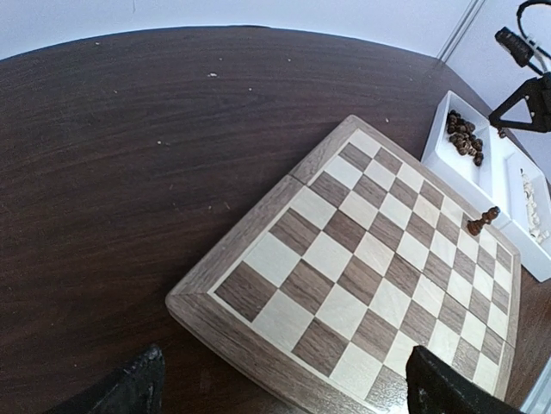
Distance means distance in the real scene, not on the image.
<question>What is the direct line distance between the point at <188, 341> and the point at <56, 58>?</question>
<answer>Approximately 17.2 in.</answer>
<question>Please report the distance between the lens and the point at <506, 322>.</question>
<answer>Approximately 8.7 in.</answer>
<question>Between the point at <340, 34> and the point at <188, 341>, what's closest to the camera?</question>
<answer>The point at <188, 341>.</answer>
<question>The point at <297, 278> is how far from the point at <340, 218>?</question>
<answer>Approximately 2.6 in.</answer>
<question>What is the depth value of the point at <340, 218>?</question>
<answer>Approximately 9.2 in.</answer>
